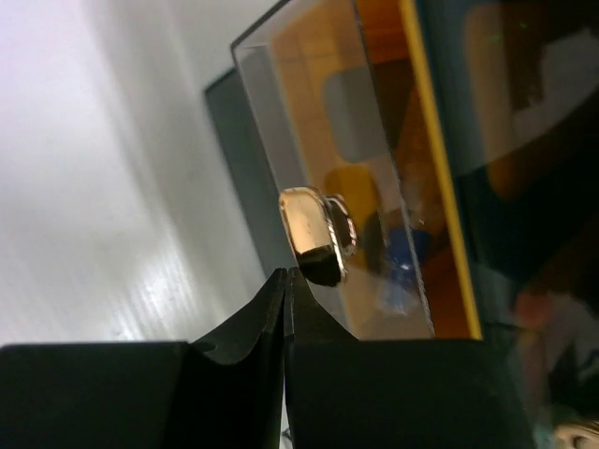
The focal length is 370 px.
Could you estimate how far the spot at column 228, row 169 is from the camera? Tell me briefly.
The depth is 240 mm.
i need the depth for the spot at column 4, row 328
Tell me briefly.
It's 174 mm away.
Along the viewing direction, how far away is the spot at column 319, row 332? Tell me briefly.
I'd say 82 mm.
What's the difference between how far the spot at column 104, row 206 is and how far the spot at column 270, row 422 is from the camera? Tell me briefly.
131 mm, approximately.
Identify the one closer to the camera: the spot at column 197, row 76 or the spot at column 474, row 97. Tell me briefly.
Should be the spot at column 474, row 97.
